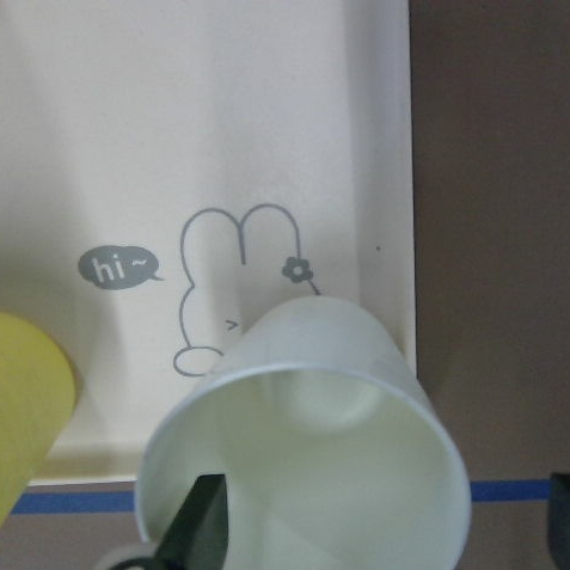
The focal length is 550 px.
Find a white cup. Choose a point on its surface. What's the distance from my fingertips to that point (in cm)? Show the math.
Where the fingertips would meet: pixel (393, 487), depth: about 16.0 cm
White cup: pixel (319, 427), depth: about 21.8 cm
Forward = object depth - fingertip depth = 21.8 - 16.0 = 5.8 cm
Right of the fingertips: about -2.5 cm
Down from the fingertips: about -0.3 cm
Straight-line distance = sqrt(forward^2 + right^2 + down^2) = sqrt(5.8^2 + (-2.5)^2 + (-0.3)^2) = 6.3 cm
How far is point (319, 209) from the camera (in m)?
0.192
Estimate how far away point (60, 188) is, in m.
0.189
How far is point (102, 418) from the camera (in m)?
0.214
